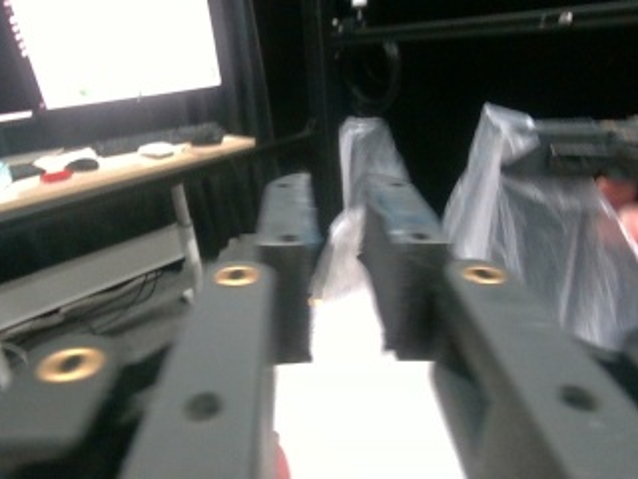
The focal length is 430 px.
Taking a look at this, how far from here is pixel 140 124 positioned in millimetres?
1525

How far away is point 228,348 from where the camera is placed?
60mm

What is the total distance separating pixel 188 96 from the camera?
1.577 metres

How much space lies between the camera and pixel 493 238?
20.2 centimetres

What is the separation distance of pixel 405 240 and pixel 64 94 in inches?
61.77

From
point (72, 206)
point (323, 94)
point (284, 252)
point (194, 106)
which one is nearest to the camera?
point (284, 252)

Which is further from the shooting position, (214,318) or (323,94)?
(323,94)

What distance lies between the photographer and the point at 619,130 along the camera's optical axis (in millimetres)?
187

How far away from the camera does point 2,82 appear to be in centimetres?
124.1

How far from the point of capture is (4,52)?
48.35 inches

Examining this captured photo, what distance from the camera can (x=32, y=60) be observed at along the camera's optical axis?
127.5 cm

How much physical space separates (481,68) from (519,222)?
1.036 m

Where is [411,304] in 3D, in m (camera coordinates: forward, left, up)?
(0.087, -0.019, -0.013)

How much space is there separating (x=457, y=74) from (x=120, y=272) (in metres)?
1.349

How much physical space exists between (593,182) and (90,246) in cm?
170.8

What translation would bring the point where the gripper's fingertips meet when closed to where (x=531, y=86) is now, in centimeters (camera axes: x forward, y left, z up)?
(91.1, -49.6, 35.4)

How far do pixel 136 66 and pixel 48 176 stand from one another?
530 mm

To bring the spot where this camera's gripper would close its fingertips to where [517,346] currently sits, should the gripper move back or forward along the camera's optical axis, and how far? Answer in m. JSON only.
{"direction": "back", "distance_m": 0.047}

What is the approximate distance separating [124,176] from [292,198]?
1.125 meters

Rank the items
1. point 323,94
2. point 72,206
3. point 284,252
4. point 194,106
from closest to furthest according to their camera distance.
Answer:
1. point 284,252
2. point 72,206
3. point 323,94
4. point 194,106

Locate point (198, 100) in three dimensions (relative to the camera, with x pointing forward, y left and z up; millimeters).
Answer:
(1596, 447, 514)

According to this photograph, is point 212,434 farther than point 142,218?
No

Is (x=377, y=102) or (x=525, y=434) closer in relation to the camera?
(x=525, y=434)

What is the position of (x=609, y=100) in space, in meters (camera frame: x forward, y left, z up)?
(0.914, -0.612, 0.292)

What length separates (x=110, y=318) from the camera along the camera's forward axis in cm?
179.7

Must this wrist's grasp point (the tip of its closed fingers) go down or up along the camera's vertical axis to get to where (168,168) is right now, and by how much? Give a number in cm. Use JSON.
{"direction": "up", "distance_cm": 18.6}

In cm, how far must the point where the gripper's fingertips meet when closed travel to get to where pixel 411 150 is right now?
127.3
